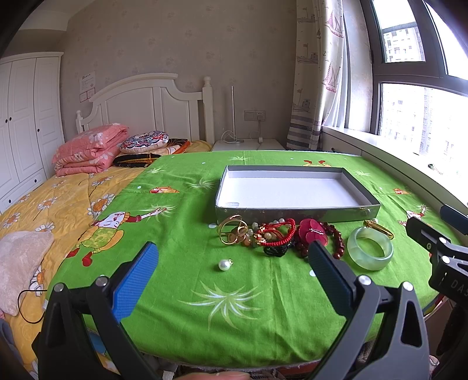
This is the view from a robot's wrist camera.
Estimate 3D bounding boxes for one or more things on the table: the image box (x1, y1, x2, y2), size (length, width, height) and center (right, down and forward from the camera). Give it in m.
gold bangle: [217, 215, 248, 245], [0.043, 0.030, 0.033], [0.003, 0.052, 0.243] m
red cord bracelet: [253, 218, 296, 247], [0.058, 0.043, 0.022], [0.058, 0.062, 0.234] m

